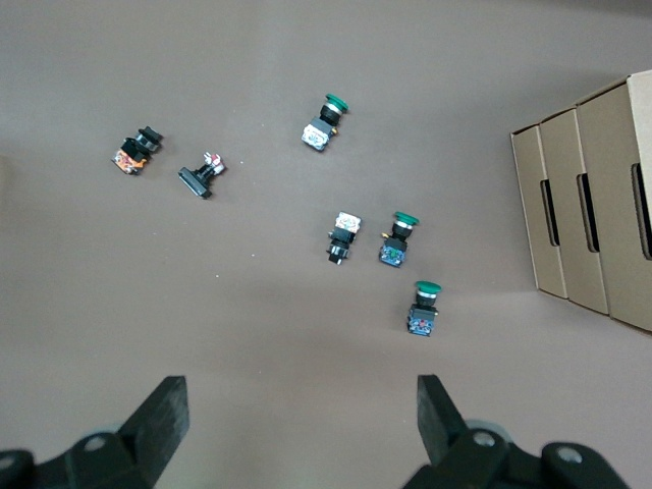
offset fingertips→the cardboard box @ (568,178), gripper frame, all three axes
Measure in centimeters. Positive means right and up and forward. [29.3, 10.3, 30.2]
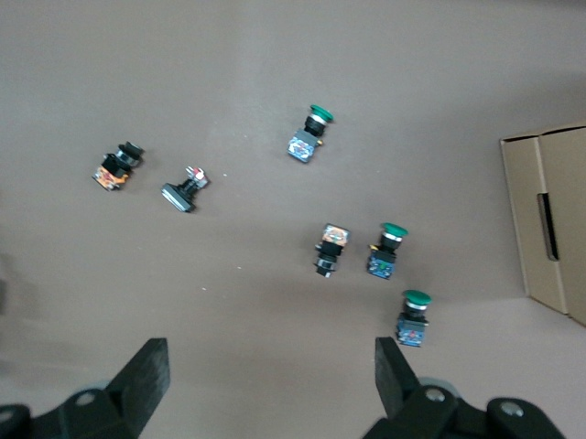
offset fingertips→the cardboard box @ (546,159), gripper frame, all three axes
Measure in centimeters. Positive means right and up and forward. [31.2, 10.3, 26.4]
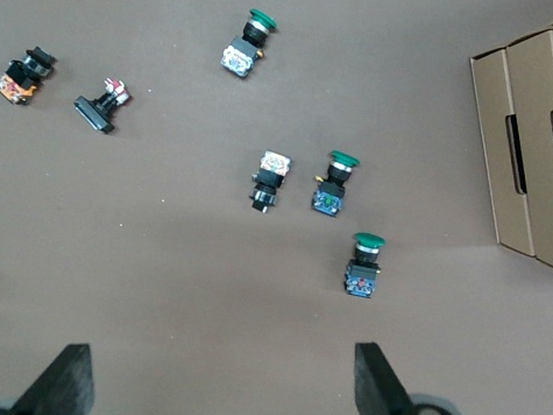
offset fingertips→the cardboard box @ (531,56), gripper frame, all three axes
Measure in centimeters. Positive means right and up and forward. [28.1, 16.1, 28.3]
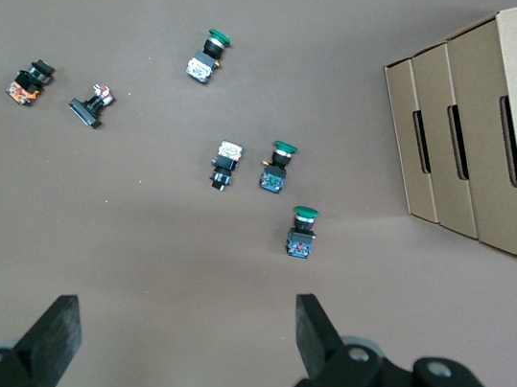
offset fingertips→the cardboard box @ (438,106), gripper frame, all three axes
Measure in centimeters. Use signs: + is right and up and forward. [29.1, 10.7, 29.9]
